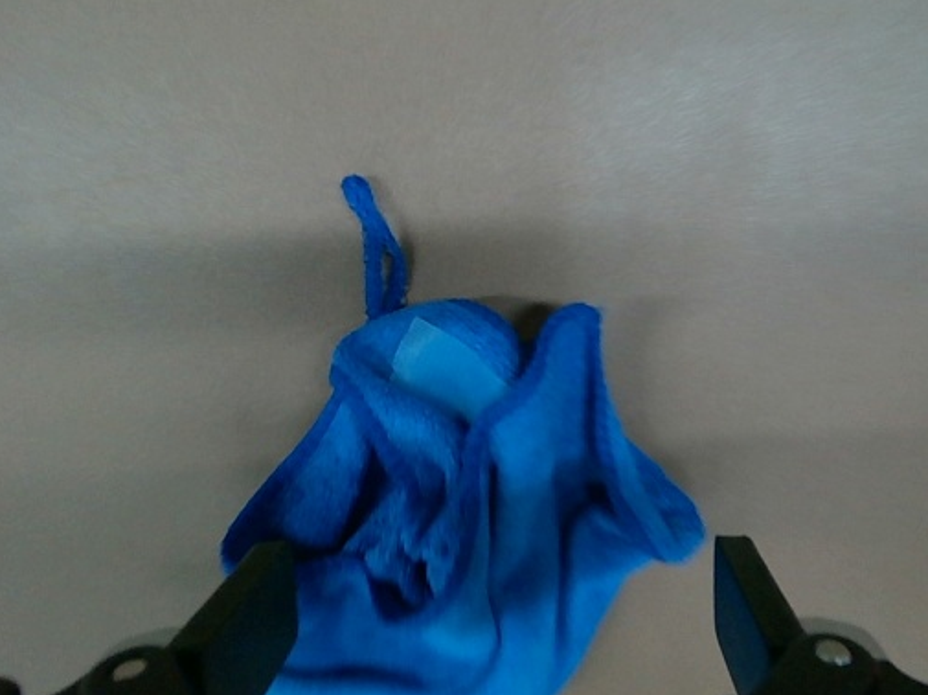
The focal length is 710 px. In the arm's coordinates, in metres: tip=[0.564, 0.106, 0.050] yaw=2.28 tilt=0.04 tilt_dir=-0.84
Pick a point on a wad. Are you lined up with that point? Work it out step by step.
Wad: at (454, 541)
Going straight down, the gripper lands at: (515, 499)
Offset right in the image ≈ -0.017 m
Offset up in the image ≈ -0.011 m
Image right, in the arm's axes = (cos(yaw), sin(yaw)) = (cos(2.28), sin(2.28)) = (-0.651, 0.759)
Image up, in the arm's axes = (-sin(yaw), cos(yaw)) = (-0.759, -0.651)
Move = offset right × image right + offset up × image up = -0.017 × (-0.651, 0.759) + (-0.011) × (-0.759, -0.651) = (0.019, -0.006) m
Target = tip + move = (0.564, 0.106) + (0.019, -0.006) = (0.583, 0.100) m
Length of the move = √(0.019² + (-0.006)²) = 0.01992 m
Lined up (within 0.02 m)? 0.01992 < 0.02, so yes
